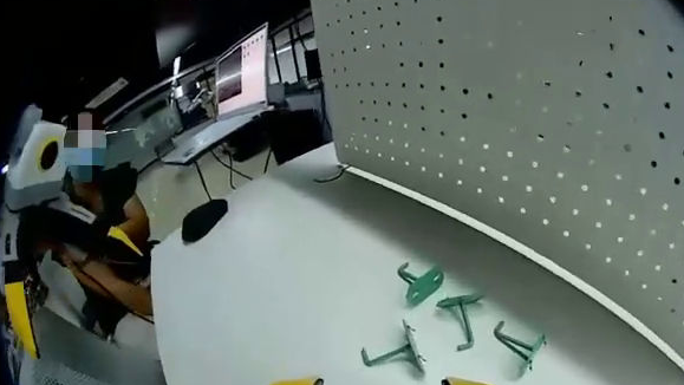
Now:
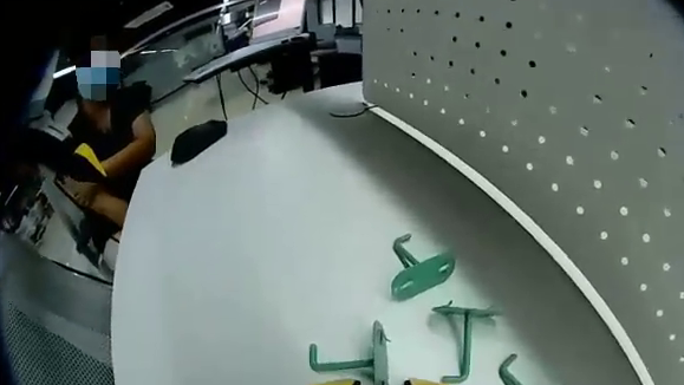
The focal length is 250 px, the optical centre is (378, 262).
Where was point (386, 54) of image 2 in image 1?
[352, 122]
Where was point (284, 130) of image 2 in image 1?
[280, 200]
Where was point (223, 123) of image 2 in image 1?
[223, 201]
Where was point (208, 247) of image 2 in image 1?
[252, 303]
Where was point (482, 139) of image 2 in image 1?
[441, 178]
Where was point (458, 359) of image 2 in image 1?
[464, 333]
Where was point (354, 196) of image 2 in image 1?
[358, 244]
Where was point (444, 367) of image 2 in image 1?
[456, 340]
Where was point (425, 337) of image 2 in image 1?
[436, 324]
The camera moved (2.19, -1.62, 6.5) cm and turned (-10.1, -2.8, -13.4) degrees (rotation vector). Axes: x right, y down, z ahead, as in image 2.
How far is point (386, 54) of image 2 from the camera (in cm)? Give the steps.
Match in image 1: (352, 122)
Lens distortion: too large to triangulate
Depth by eye ≈ 21.9 cm
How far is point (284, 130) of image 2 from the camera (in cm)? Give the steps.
Match in image 1: (280, 200)
Lens distortion: too large to triangulate
Depth by eye ≈ 28.2 cm
